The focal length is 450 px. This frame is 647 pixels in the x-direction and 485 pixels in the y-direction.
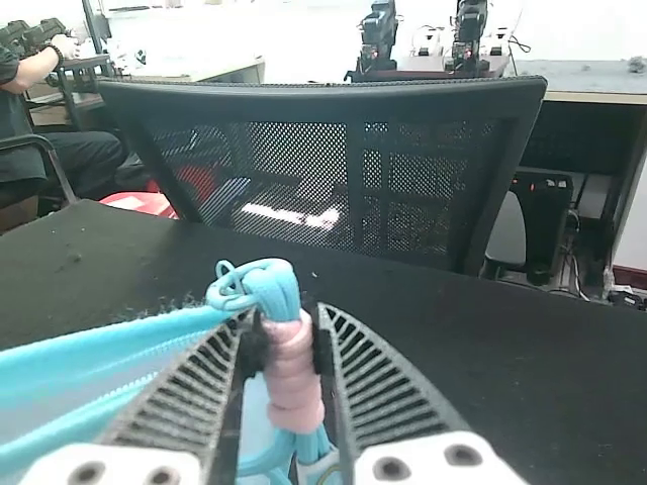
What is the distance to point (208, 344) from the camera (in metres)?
0.11

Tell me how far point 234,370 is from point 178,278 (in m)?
0.40

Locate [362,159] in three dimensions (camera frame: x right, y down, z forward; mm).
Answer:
(31, -84, 457)

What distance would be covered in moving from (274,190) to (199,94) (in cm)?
12.5

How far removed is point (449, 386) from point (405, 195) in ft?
0.68

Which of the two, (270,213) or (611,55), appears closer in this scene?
(270,213)

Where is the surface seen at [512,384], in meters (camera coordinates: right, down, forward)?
(0.133, 0.104, 0.337)

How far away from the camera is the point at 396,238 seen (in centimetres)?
50.6

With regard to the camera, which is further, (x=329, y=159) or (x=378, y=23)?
(x=378, y=23)

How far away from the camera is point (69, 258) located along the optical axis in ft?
1.74

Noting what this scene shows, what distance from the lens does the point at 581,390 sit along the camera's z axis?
0.33m

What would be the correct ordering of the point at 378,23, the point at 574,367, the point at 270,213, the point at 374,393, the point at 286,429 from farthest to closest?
the point at 378,23 → the point at 270,213 → the point at 574,367 → the point at 286,429 → the point at 374,393

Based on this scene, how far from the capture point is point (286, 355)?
133 millimetres

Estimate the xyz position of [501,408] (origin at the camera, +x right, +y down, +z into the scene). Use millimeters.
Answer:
(120, 116, 321)

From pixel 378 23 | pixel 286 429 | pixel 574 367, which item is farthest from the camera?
pixel 378 23

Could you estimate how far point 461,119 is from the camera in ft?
1.34

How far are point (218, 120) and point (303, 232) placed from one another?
15.7 centimetres

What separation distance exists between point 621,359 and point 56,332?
0.48 meters

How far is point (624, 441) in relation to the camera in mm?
294

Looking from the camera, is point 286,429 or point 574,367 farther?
point 574,367

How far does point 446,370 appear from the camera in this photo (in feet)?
1.16

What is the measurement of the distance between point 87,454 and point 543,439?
0.988 ft

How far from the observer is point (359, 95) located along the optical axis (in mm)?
414
